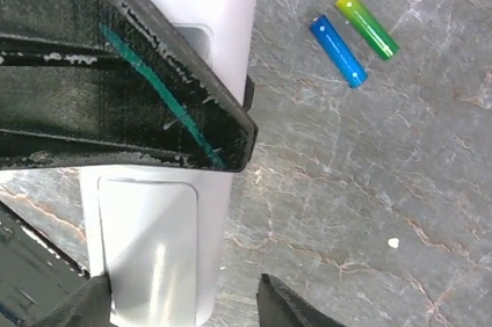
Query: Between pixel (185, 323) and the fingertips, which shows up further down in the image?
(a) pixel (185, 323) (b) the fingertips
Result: a
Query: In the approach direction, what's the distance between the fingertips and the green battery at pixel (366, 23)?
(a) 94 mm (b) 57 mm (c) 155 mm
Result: c
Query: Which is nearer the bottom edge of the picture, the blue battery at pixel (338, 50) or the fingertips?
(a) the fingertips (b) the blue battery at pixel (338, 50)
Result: a
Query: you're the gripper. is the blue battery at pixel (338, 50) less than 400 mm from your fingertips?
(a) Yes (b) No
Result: a
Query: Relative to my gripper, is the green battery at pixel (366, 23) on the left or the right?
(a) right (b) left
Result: a
